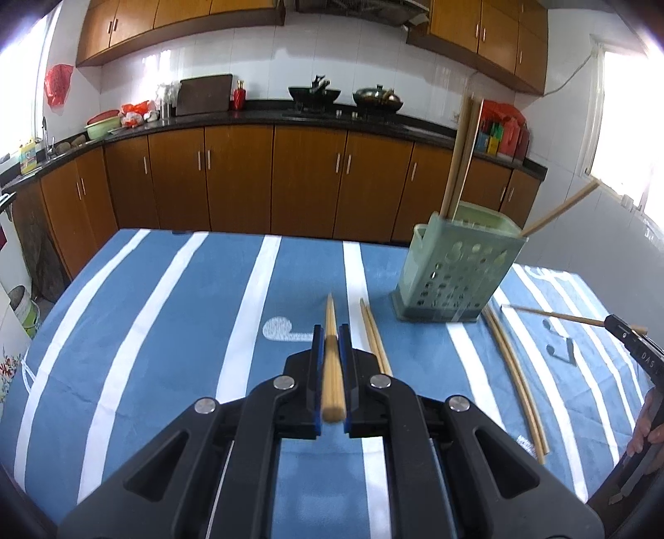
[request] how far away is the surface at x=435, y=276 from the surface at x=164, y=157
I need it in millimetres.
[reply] Roughly 1505 mm.
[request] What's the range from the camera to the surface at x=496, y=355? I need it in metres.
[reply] Roughly 0.272 m.
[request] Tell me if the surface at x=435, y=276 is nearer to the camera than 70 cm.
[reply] Yes.
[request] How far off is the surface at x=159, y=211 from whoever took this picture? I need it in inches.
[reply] Roughly 51.7 in.
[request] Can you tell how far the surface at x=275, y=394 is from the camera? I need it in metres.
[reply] Roughly 0.071 m.
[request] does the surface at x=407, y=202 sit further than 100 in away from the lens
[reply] No.
